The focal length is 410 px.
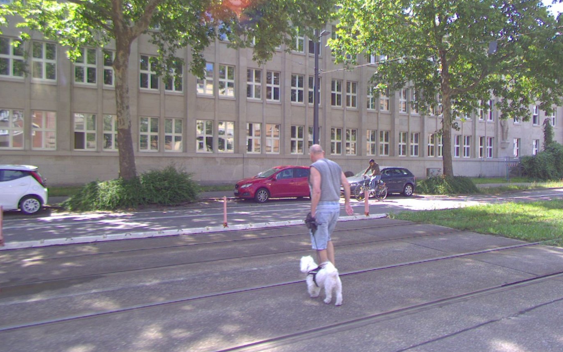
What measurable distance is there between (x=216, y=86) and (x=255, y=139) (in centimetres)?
707

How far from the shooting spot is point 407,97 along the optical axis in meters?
29.3

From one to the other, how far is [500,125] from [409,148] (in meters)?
11.2

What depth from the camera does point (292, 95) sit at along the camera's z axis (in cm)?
3421

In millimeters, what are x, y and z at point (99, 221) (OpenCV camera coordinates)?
(-4481, 1069, 10461)

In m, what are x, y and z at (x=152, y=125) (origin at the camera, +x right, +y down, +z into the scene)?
(-9.37, -3.56, 30.30)

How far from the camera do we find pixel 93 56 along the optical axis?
23.1 m

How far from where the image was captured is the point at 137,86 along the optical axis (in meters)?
24.1

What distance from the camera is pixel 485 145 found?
38.1 meters

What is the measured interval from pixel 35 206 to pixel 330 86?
2163cm

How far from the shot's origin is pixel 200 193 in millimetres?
17156

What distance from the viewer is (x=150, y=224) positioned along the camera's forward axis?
9753 millimetres

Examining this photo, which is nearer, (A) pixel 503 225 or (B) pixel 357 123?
(A) pixel 503 225

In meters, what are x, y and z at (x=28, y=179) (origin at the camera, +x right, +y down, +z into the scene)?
(-7.63, 0.10, 12.94)

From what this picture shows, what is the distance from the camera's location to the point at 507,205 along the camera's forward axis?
12.3 m

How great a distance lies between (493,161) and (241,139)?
25.8 m

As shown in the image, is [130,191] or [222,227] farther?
[130,191]

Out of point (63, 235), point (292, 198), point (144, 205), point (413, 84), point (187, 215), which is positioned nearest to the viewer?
point (63, 235)

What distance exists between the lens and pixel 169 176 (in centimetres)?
1522

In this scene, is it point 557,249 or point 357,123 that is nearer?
point 557,249

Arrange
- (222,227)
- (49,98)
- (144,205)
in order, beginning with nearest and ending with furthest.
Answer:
(222,227), (144,205), (49,98)

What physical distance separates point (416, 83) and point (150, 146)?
18.8 metres

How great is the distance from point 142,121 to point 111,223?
51.4ft
